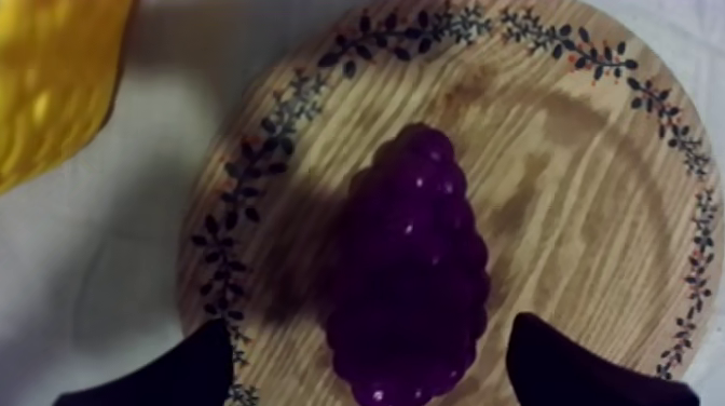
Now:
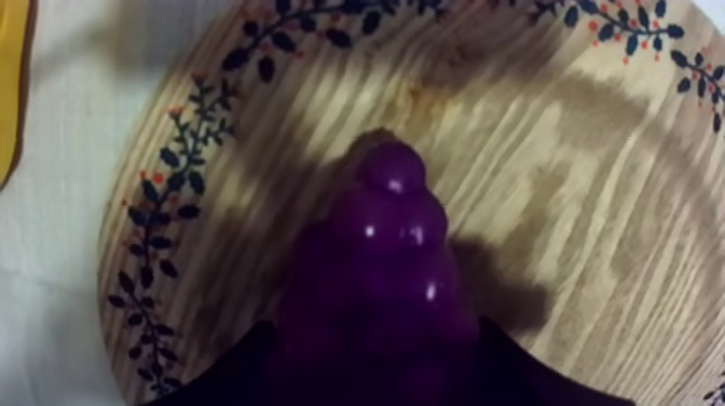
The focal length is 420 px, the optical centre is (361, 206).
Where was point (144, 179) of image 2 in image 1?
[243, 141]
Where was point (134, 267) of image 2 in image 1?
[221, 212]
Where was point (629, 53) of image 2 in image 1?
[596, 78]
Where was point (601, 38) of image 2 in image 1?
[576, 67]
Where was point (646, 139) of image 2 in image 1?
[607, 140]
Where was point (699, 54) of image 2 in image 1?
[649, 81]
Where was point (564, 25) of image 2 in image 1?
[552, 57]
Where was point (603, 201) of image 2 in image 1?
[575, 182]
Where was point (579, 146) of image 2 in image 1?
[558, 142]
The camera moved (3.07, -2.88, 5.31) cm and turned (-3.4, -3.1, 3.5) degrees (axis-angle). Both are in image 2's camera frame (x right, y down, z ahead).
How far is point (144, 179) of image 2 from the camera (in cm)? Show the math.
Match in image 1: (243, 141)
Lens distortion: too large to triangulate
Depth by eye ≈ 13.4 cm
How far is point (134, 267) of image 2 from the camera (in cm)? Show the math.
Match in image 1: (221, 212)
Lens distortion: too large to triangulate
Depth by eye ≈ 14.2 cm
